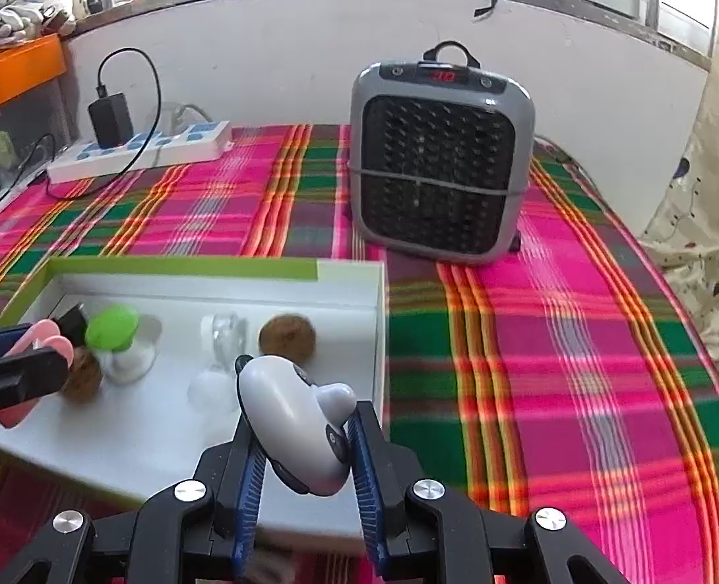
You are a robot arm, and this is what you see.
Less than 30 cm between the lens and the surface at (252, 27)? No
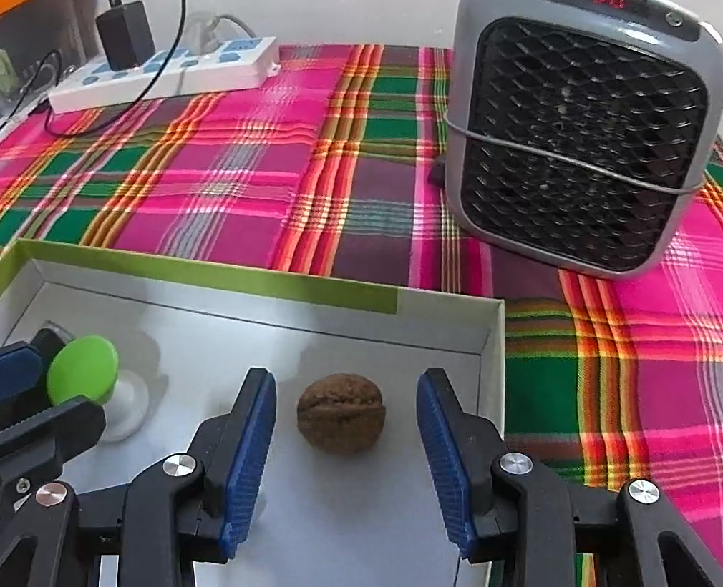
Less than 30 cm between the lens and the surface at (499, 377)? Yes
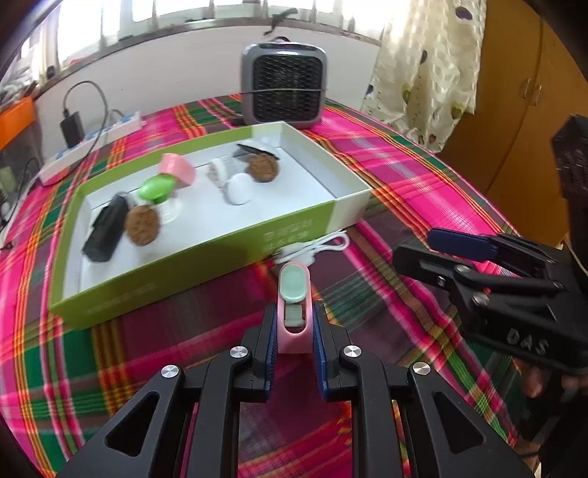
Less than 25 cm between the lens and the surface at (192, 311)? Yes
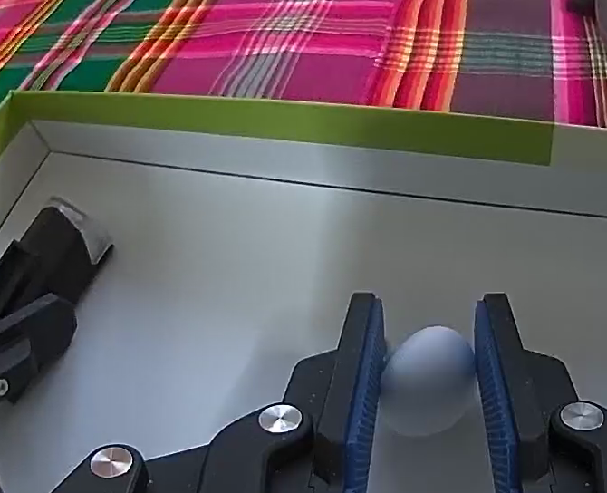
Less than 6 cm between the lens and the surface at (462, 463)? No
